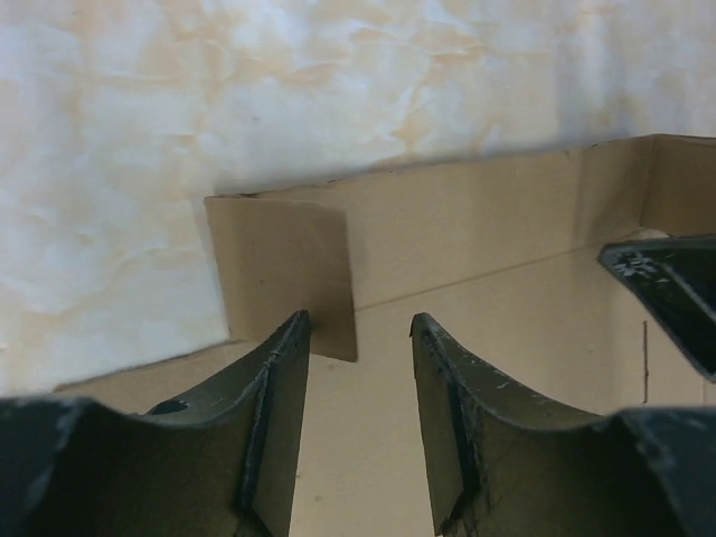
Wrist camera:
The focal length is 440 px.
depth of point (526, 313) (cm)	24.2
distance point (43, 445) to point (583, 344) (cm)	28.2
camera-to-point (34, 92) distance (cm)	14.0
